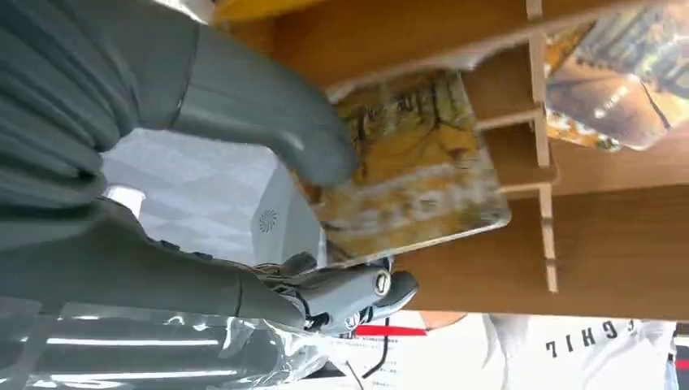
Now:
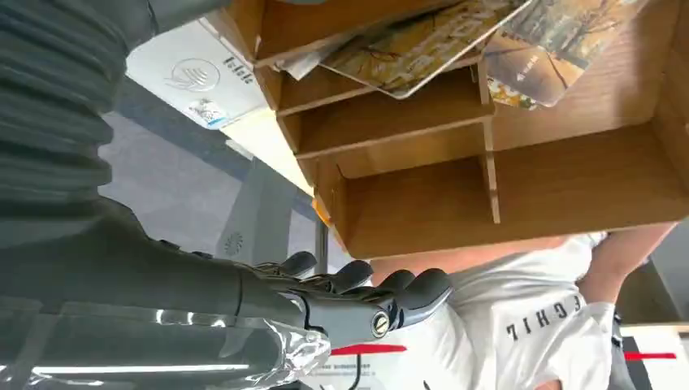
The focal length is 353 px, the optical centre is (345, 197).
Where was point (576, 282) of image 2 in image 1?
hidden
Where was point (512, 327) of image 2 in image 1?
[552, 343]
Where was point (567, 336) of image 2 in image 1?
[616, 355]
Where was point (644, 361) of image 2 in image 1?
out of view
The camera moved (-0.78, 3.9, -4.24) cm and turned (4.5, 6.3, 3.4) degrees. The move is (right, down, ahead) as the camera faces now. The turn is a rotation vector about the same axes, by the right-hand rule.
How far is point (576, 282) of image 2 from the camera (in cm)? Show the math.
Same point in image 1: hidden, so can't triangulate
Estimated depth ~ 85.5 cm
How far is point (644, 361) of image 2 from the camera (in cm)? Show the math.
Same point in image 1: out of view, so can't triangulate
Estimated depth ~ 324.7 cm
